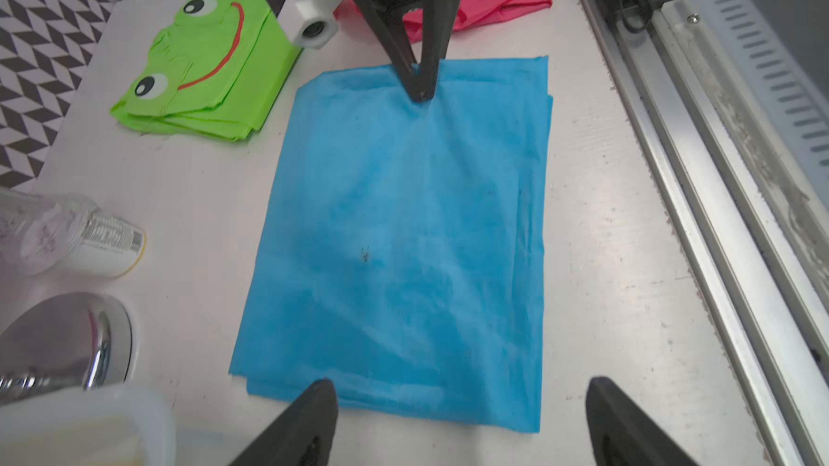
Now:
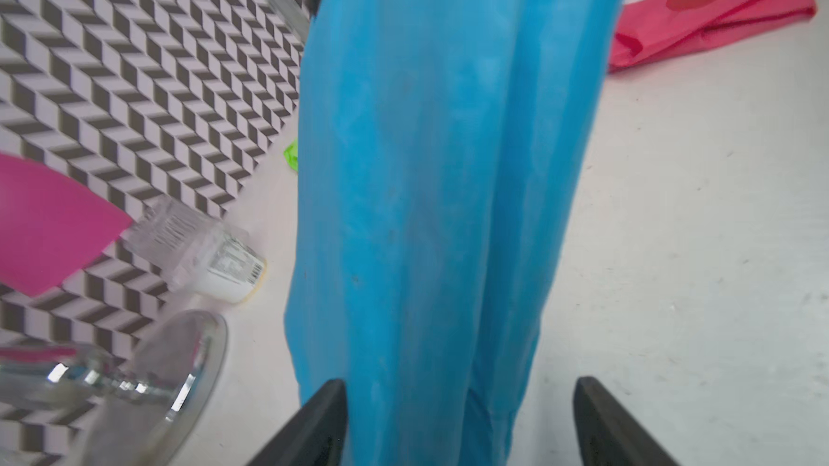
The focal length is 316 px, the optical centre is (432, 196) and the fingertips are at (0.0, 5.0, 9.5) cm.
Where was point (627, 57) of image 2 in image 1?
[458, 23]
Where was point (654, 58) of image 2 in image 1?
[474, 25]
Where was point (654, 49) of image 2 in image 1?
[474, 19]
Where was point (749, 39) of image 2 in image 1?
[522, 17]
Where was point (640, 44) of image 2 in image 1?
[465, 15]
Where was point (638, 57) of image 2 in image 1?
[465, 23]
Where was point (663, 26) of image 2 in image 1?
[477, 3]
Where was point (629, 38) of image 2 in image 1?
[459, 9]
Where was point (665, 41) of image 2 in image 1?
[480, 13]
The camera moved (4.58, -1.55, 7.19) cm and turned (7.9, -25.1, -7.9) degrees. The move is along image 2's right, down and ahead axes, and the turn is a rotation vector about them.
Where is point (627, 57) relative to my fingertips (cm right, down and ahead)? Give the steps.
Match in image 1: (458, 23)
Lens distortion: small, but non-square pixels can throw off triangulation
Estimated depth ≈ 22.4 cm
Right of the camera ≈ 13.8 cm
Down from the camera ≈ -9.3 cm
From the fingertips = (right, down, depth) - fingertips = (13.8, -9.3, 22.4) - (0.0, 5.0, 9.5) = (13.8, -14.3, 12.9) cm
If I closed now, would that point be between the fingertips? no
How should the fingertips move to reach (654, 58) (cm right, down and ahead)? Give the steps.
Match in image 1: (474, 25)
Lens distortion: small, but non-square pixels can throw off triangulation
Estimated depth ≈ 22.3 cm
Right of the camera ≈ 15.6 cm
Down from the camera ≈ -9.2 cm
From the fingertips = (right, down, depth) - fingertips = (15.6, -9.2, 22.3) - (0.0, 5.0, 9.5) = (15.6, -14.2, 12.8) cm
If I closed now, would that point be between the fingertips? no
